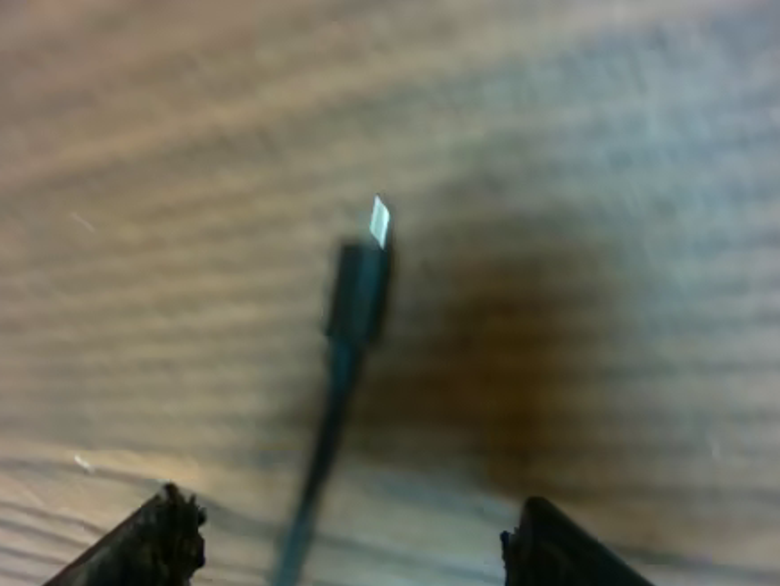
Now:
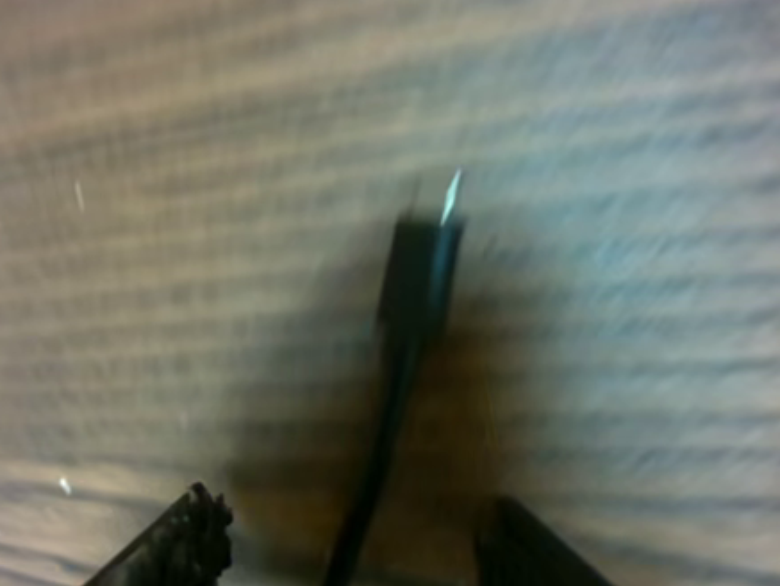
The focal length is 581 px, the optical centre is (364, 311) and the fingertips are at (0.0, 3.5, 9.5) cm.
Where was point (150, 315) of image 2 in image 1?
[157, 323]
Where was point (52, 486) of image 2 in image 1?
[79, 466]
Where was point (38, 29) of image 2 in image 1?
[50, 73]
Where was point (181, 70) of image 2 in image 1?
[184, 103]
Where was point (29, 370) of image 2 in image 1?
[56, 370]
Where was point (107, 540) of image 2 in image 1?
[123, 510]
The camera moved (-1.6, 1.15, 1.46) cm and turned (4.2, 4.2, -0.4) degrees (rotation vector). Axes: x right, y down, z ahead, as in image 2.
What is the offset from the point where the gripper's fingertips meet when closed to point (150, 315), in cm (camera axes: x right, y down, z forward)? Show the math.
Match in image 1: (157, 323)
Lens distortion: small
With the camera's turn undone = (157, 323) rotated by (-4.2, -4.2, 0.4) degrees = (106, 365)
Shift in y = 365 - 315 = 50 px
Pixels from centre = 365 - 311 = 54 px
Depth = (focal length · move down - pixels from centre · move ahead) / shift = (581 · 1.15 - 54 · 1.46) / 50 = (668.15 - 78.84) / 50 = 589.31 / 50 = 11.8 cm
Right of the camera = (x - centre x) · depth / focal length = (150 - 364) · 11.8 / 581 = -4.3 cm
Down from the camera = (y - centre y) · depth / focal length = (315 - 311) · 11.8 / 581 = 0.1 cm
From the fingertips = (right, down, depth) - fingertips = (-4.3, 0.1, 11.8) - (0.0, 3.5, 9.5) = (-4.3, -3.4, 2.3) cm
Between the fingers? no
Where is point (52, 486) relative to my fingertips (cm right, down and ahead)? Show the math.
Match in image 1: (79, 466)
Lens distortion: small
With the camera's turn undone = (79, 466) rotated by (-4.2, -4.2, 0.4) degrees = (15, 518)
Shift in x = 15 - 52 = -37 px
Pixels from centre = 15 - 364 = -349 px
Depth = (focal length · move right - pixels from centre · move ahead) / shift = (581 · (-1.6) - (-349) · 1.46) / (-37) = (-929.6 - (-509.54)) / (-37) = -420.06 / (-37) = 11.4 cm
Right of the camera = (x - centre x) · depth / focal length = (52 - 364) · 11.4 / 581 = -6.1 cm
Down from the camera = (y - centre y) · depth / focal length = (486 - 311) · 11.4 / 581 = 3.4 cm
From the fingertips = (right, down, depth) - fingertips = (-6.1, 3.4, 11.4) - (0.0, 3.5, 9.5) = (-6.1, -0.1, 1.9) cm
Between the fingers? no
